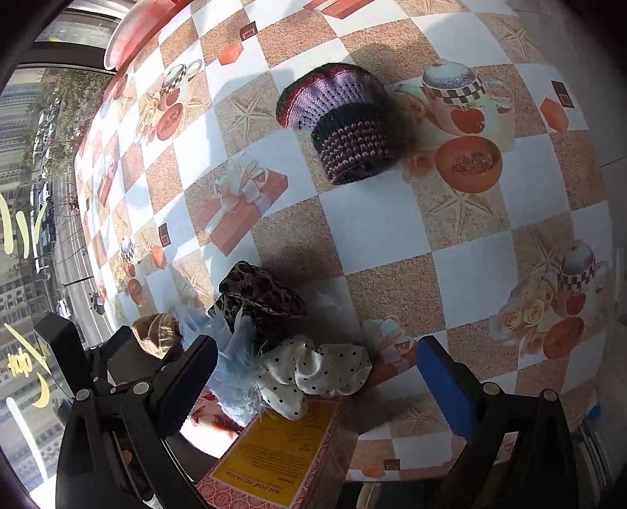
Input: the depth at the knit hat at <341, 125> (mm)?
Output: Roughly 107 millimeters.
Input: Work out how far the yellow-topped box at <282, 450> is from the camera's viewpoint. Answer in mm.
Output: Roughly 139 millimeters.
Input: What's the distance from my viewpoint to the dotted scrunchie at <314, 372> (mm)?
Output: Roughly 148 millimeters.
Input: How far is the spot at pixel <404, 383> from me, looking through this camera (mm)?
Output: Roughly 184 millimeters.
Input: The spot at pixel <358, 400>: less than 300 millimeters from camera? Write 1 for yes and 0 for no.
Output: 1
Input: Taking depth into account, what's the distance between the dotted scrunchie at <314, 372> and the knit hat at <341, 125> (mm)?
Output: Roughly 147 millimeters.
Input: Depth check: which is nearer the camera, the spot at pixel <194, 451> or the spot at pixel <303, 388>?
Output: The spot at pixel <303, 388>.
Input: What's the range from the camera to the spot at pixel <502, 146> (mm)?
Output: Roughly 117 millimeters.
